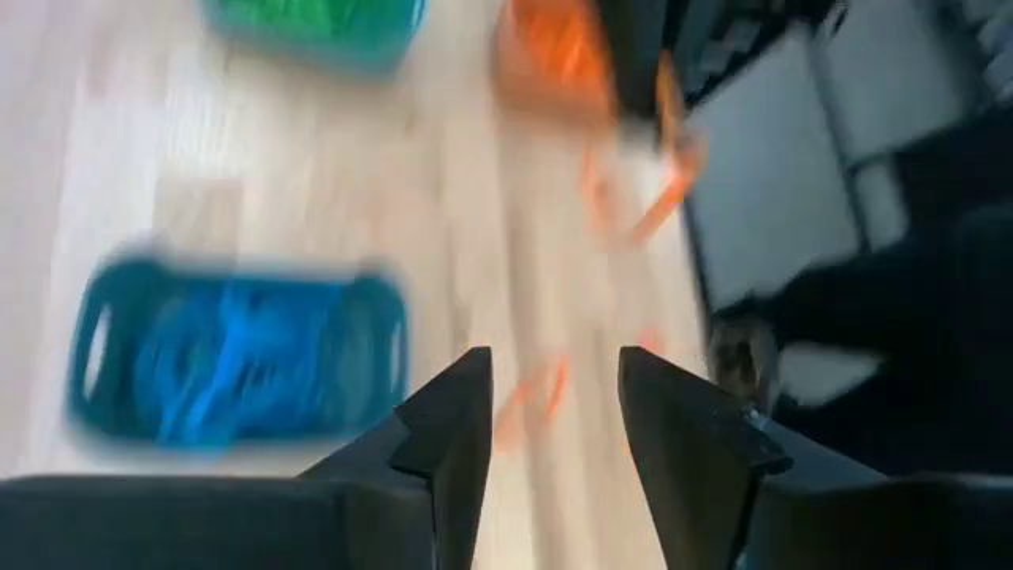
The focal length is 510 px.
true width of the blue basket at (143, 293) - 0.09m
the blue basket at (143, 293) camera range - 0.27m
